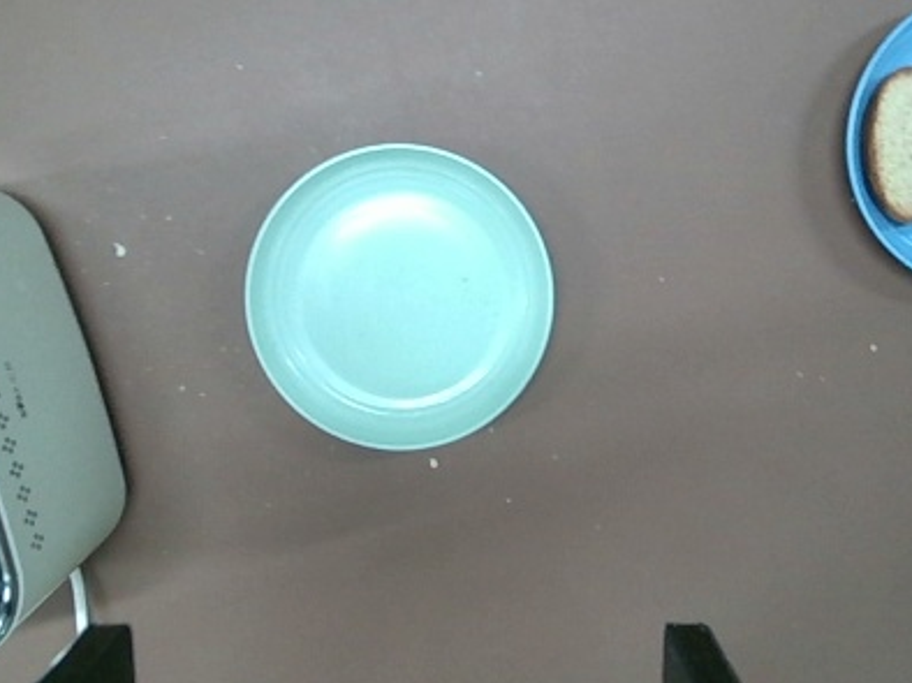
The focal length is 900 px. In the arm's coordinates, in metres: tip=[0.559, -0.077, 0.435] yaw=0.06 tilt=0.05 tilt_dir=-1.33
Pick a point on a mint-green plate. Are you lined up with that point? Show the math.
Mint-green plate: pixel (399, 295)
Where the gripper would land: (437, 306)
Gap right in the image ≈ -0.026 m
Gap up in the image ≈ 0.009 m
Image right, in the arm's axes = (cos(yaw), sin(yaw)) = (cos(0.06), sin(0.06)) = (0.998, 0.060)
Image up, in the arm's axes = (-sin(yaw), cos(yaw)) = (-0.060, 0.998)
Move = gap right × image right + gap up × image up = -0.026 × (0.998, 0.060) + 0.009 × (-0.060, 0.998) = (-0.026, 0.007) m
Target = tip + move = (0.559, -0.077) + (-0.026, 0.007) = (0.533, -0.070) m
Length of the move = √((-0.026)² + 0.007²) = 0.027 m
Lined up (within 0.02 m)? 0.027 ≥ 0.02, so no
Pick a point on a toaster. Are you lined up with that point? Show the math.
Toaster: pixel (35, 410)
Where the gripper would land: (437, 306)
Gap right in the image ≈ -0.224 m
Gap up in the image ≈ -0.039 m
Image right, in the arm's axes = (cos(yaw), sin(yaw)) = (cos(0.06), sin(0.06)) = (0.998, 0.060)
Image up, in the arm's axes = (-sin(yaw), cos(yaw)) = (-0.060, 0.998)
Move = gap right × image right + gap up × image up = -0.224 × (0.998, 0.060) + (-0.039) × (-0.060, 0.998) = (-0.221, -0.052) m
Target = tip + move = (0.559, -0.077) + (-0.221, -0.052) = (0.338, -0.129) m
Length of the move = √((-0.221)² + (-0.052)²) = 0.227 m
Lined up (within 0.02 m)? 0.227 ≥ 0.02, so no
